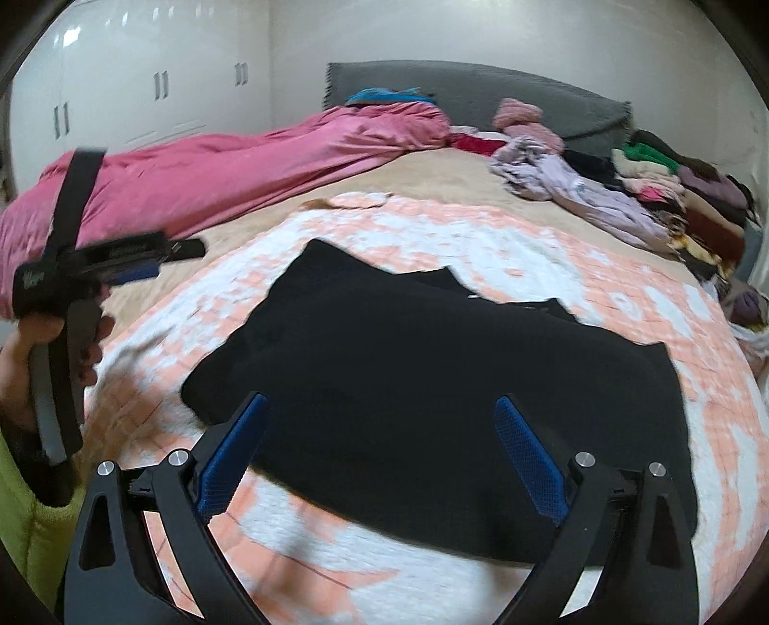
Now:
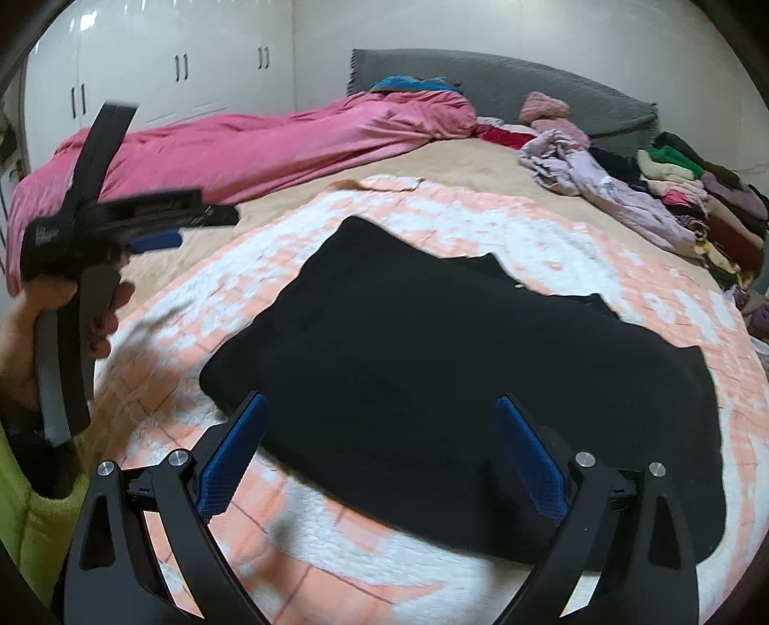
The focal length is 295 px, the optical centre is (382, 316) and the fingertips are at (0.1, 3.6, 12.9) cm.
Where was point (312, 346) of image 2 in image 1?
[277, 361]
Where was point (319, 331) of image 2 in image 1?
[283, 348]
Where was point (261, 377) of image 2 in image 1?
[236, 391]
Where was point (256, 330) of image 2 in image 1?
[230, 348]
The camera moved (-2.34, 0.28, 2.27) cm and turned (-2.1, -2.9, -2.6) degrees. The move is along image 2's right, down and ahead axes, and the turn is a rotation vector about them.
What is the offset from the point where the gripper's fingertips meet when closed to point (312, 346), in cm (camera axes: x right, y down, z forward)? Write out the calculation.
Match in image 1: (277, 361)
Lens distortion: too large to triangulate
Depth ~ 19.0 cm
Right of the camera = (x - centre x) * depth / focal length = (312 - 382) * 19.0 / 295 = -4.5 cm
Down from the camera = (y - centre y) * depth / focal length = (346 - 316) * 19.0 / 295 = 1.9 cm
From the fingertips = (right, down, depth) - fingertips = (-4.5, 1.9, 19.0) - (0.1, 3.6, 12.9) = (-4.6, -1.7, 6.1) cm
Between the fingers? no
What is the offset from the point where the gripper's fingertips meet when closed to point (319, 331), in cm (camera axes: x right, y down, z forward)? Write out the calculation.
Match in image 1: (283, 348)
Lens distortion: too large to triangulate
Depth ~ 20.1 cm
Right of the camera = (x - centre x) * depth / focal length = (319 - 382) * 20.1 / 295 = -4.3 cm
Down from the camera = (y - centre y) * depth / focal length = (331 - 316) * 20.1 / 295 = 1.0 cm
From the fingertips = (right, down, depth) - fingertips = (-4.3, 1.0, 20.1) - (0.1, 3.6, 12.9) = (-4.4, -2.6, 7.2) cm
Between the fingers? no
